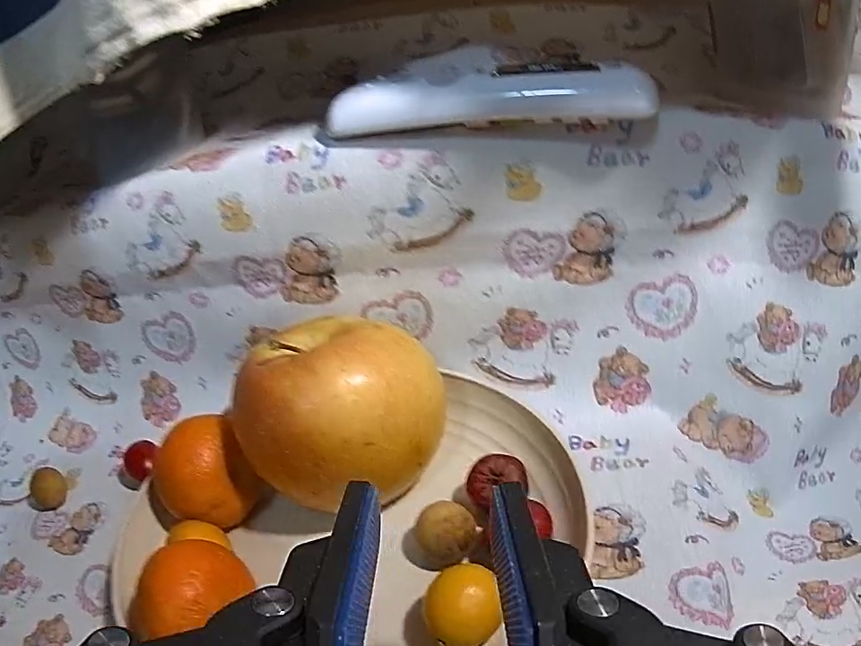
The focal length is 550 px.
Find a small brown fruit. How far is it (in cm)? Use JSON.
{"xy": [445, 533], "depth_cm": 19.4}
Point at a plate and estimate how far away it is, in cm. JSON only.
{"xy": [552, 459], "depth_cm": 22.2}
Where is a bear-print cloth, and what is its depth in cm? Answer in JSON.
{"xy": [750, 379], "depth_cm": 23.9}
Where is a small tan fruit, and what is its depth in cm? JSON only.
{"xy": [47, 486], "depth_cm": 24.2}
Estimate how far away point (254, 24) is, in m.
0.31
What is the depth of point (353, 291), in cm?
26.0
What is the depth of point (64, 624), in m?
0.19
